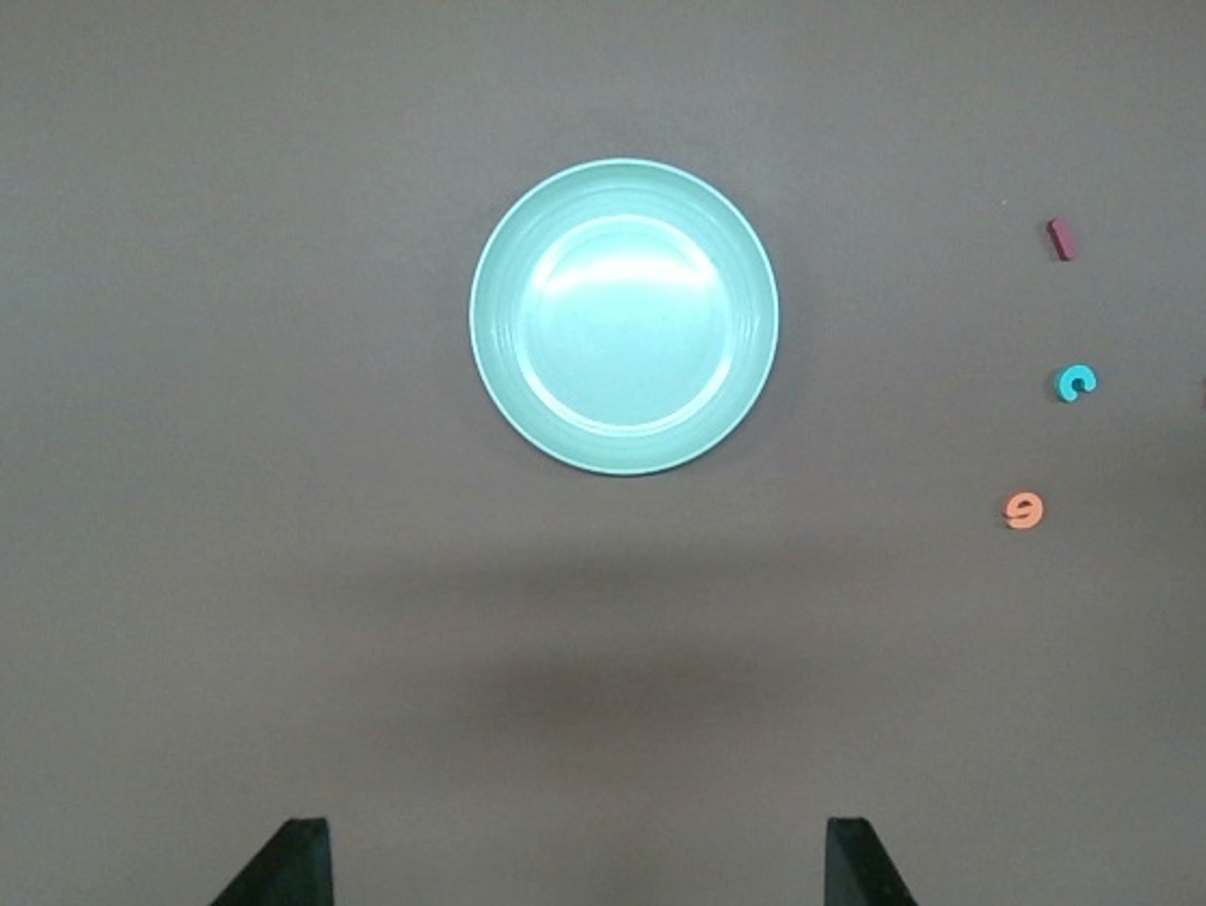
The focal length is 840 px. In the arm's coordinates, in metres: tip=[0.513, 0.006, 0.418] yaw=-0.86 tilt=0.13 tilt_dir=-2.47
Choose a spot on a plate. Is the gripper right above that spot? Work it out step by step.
Plate: at (623, 305)
Going straight down, the gripper lands at: (621, 480)
Gap right in the picture ≈ 0.005 m
Gap up in the picture ≈ 0.116 m
Picture right, in the arm's axes = (cos(yaw), sin(yaw)) = (cos(-0.86), sin(-0.86)) = (0.652, -0.758)
Picture up, in the arm's axes = (-sin(yaw), cos(yaw)) = (0.758, 0.652)
Move = gap right × picture right + gap up × picture up = 0.005 × (0.652, -0.758) + 0.116 × (0.758, 0.652) = (0.091, 0.072) m
Goal = tip + move = (0.513, 0.006) + (0.091, 0.072) = (0.604, 0.078) m
Length of the move = √(0.091² + 0.072²) = 0.116 m
Lined up (within 0.02 m)? 0.116 ≥ 0.02, so no
